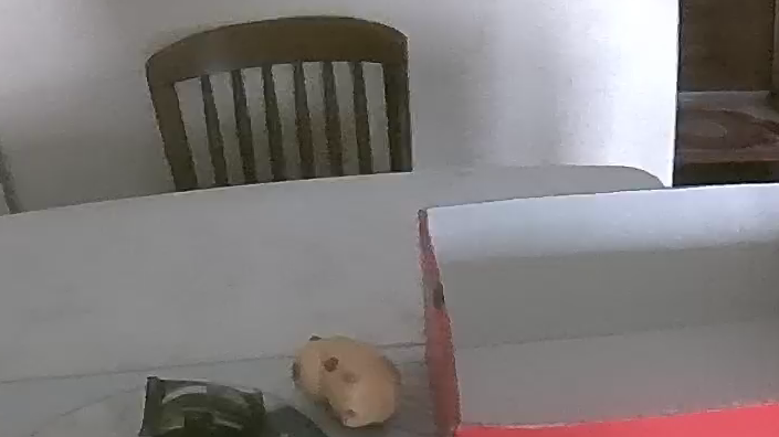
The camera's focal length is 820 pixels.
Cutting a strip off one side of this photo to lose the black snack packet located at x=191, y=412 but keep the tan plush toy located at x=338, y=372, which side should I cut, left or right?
left

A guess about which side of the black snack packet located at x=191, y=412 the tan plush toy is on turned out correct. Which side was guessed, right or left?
right

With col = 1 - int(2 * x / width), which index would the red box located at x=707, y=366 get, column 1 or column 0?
column 0

